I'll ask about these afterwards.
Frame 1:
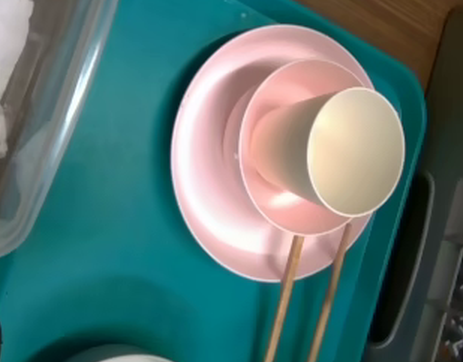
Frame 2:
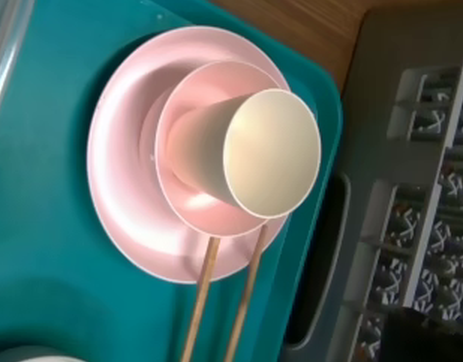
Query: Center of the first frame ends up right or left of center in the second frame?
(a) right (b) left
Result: (b)
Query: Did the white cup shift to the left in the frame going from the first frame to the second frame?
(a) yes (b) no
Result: (a)
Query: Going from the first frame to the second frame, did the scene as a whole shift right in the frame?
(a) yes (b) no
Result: (b)
